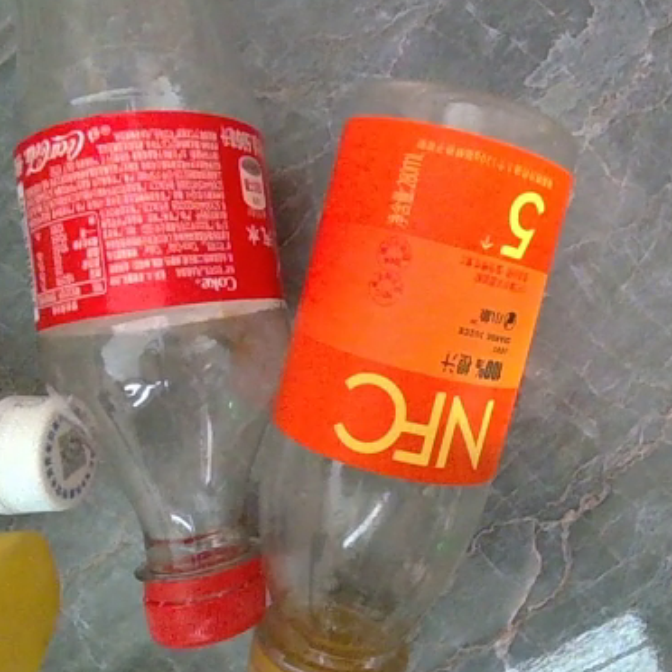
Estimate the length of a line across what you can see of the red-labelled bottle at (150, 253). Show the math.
Actual size ~ 5.6 cm
Edge pixels: (33, 269), (273, 238)
Apparent size = sqrt((273 - 33)**2 + (269 - 238)**2) = 242 px
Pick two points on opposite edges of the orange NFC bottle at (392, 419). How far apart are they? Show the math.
Actual size ~ 5.3 cm
Edge pixels: (280, 391), (501, 446)
Apparent size = sqrt((501 - 280)**2 + (446 - 391)**2) = 228 px
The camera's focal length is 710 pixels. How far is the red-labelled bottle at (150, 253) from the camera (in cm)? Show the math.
Depth = focal length * actual size / apparent size = 710 * 5.6 / 242 = 16.4 cm
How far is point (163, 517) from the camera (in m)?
0.17
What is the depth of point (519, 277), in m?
0.16
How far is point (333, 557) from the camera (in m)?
0.17
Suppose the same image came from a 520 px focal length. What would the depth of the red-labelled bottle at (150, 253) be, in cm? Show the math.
Depth = focal length * actual size / apparent size = 520 * 5.6 / 242 = 12.0 cm
